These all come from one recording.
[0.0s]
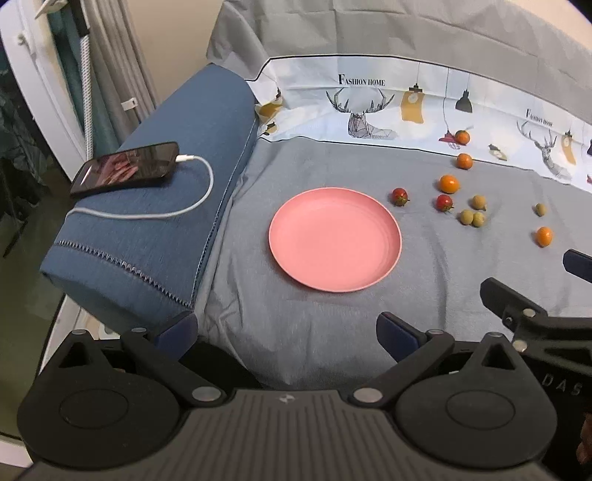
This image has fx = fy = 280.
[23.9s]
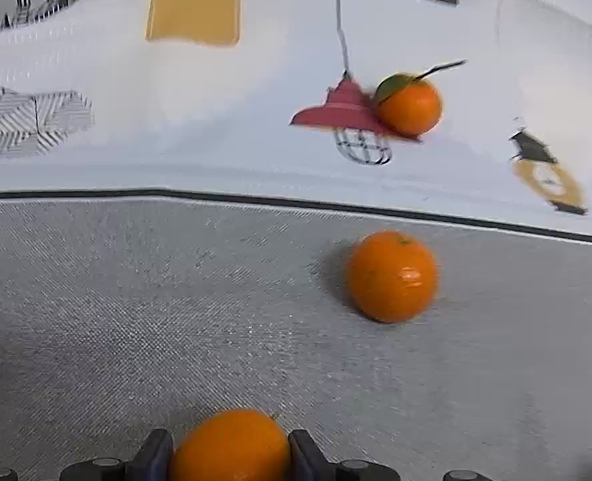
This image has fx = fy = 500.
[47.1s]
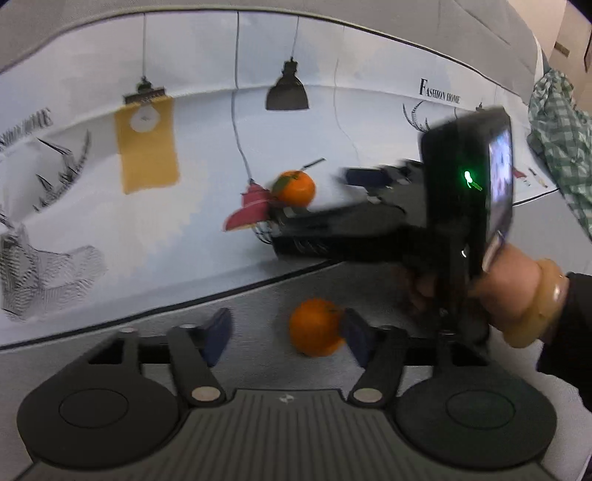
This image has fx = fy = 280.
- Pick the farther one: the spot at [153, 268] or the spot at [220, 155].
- the spot at [220, 155]
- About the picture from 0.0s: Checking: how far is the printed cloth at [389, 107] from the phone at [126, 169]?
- 63.6 cm
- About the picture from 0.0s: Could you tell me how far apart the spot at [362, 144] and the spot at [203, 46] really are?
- 66.9 cm
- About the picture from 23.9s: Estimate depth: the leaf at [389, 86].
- 28.4 cm
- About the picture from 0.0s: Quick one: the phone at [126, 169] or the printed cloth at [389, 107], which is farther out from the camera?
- the printed cloth
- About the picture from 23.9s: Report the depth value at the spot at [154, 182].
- 23.3 cm
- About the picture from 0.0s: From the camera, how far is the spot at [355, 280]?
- 37.2 cm
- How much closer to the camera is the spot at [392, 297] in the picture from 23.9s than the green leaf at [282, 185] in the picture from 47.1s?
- 4.5 cm
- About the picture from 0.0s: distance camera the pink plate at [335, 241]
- 41.6 cm
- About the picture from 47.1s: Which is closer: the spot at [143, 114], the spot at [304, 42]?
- the spot at [143, 114]
